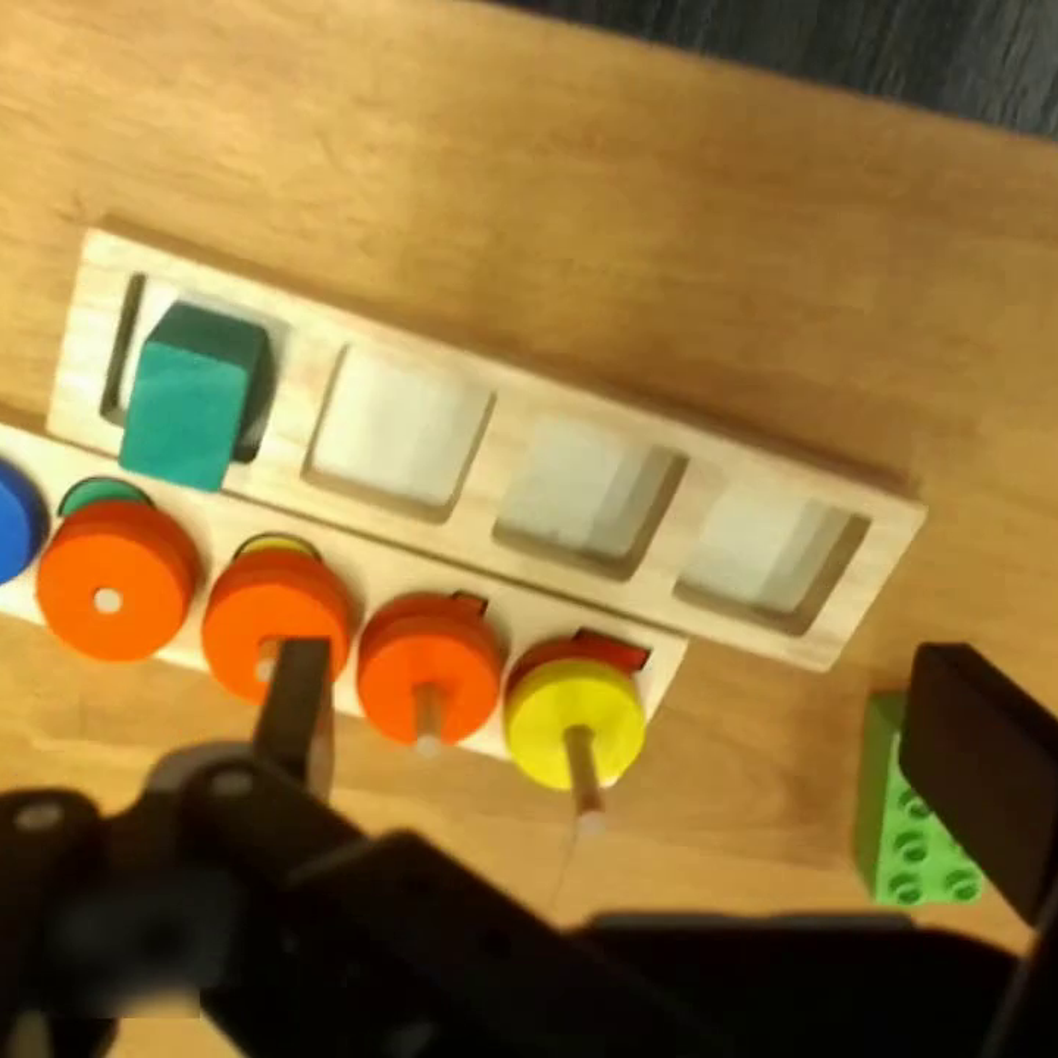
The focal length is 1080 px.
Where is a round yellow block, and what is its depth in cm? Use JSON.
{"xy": [576, 692], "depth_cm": 27.5}
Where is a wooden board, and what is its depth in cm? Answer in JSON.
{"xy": [728, 468], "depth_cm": 26.8}
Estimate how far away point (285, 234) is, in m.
0.26
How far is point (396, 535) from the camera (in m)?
0.28
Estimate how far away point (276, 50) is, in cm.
24.1
